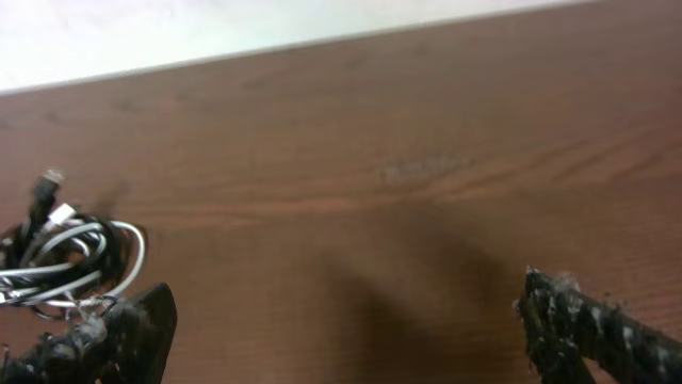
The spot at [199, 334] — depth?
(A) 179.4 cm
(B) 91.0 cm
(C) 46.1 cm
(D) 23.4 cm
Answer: (D) 23.4 cm
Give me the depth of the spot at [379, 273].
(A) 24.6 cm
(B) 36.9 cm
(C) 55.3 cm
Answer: (A) 24.6 cm
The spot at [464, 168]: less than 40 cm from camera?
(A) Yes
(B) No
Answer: (A) Yes
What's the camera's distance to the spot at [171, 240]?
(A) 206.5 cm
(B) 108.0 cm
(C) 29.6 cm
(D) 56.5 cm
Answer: (C) 29.6 cm
